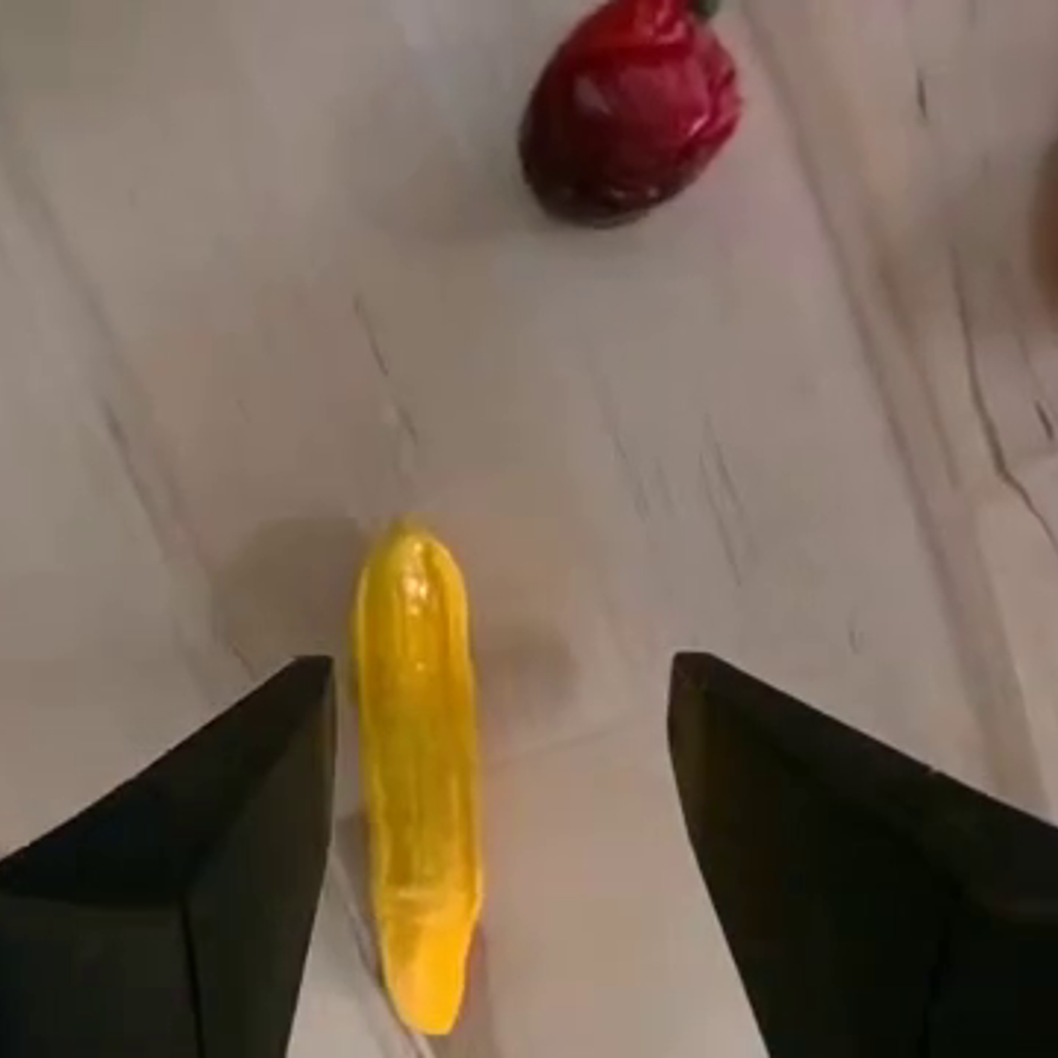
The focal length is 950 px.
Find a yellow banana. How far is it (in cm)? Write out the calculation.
Pixel: (418, 771)
Endpoints: (362, 782), (479, 775)
Apparent span = sqrt((479 - 362)**2 + (782 - 775)**2) = 117 px
Physical span ~ 1.4 cm
Distance from the camera = focal length * physical span / apparent span = 950 * 1.4 / 117 = 11.4 cm
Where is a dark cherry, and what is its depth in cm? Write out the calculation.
Pixel: (630, 110)
Endpoints: (524, 166), (725, 50)
Apparent span = sqrt((725 - 524)**2 + (166 - 50)**2) = 232 px
Physical span ~ 2.2 cm
Distance from the camera = focal length * physical span / apparent span = 950 * 2.2 / 232 = 9.0 cm
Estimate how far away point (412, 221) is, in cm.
10.8
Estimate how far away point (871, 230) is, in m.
0.106
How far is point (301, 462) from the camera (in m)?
0.115
